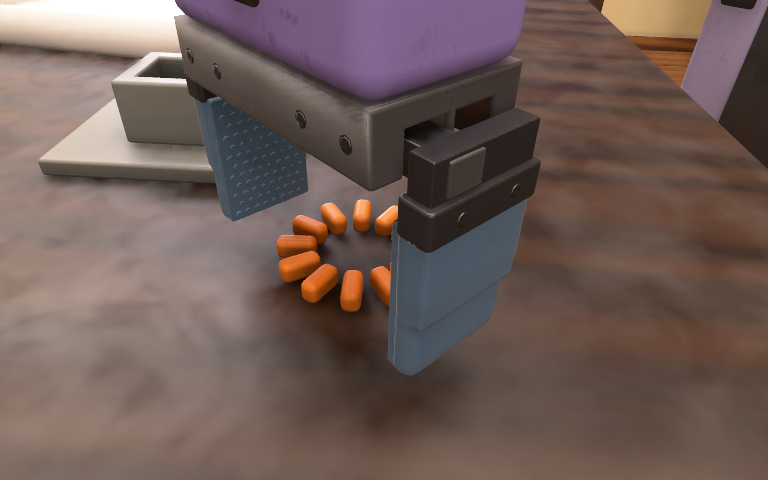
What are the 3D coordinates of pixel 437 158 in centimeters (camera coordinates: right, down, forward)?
(1.1, -1.7, 11.2)

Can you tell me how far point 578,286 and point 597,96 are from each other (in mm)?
233

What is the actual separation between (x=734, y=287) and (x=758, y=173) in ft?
0.405

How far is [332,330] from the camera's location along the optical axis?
202mm

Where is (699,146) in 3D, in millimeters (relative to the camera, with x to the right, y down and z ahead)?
(202, -60, 338)

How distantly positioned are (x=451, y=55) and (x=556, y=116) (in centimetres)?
28.0

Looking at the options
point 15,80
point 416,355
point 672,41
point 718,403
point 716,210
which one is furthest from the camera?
point 672,41

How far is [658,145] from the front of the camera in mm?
338

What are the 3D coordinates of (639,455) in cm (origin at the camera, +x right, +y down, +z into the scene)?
(7.9, 6.7, 16.3)

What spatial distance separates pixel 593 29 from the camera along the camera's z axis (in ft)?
1.826

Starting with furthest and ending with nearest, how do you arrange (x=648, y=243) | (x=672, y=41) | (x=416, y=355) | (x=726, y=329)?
(x=672, y=41) → (x=648, y=243) → (x=726, y=329) → (x=416, y=355)

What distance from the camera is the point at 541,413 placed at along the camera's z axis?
0.175 m

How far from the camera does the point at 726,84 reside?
66.3 cm

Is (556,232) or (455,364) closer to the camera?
(455,364)

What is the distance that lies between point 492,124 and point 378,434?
0.334 feet

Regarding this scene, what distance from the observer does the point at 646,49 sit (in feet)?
9.813

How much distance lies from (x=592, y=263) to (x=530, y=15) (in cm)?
45.1

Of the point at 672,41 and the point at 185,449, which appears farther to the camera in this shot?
the point at 672,41

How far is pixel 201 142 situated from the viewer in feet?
0.977

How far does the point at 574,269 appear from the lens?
0.236 m

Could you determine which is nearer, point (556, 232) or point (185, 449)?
point (185, 449)

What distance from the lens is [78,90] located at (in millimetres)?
388

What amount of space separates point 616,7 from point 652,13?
0.664 feet
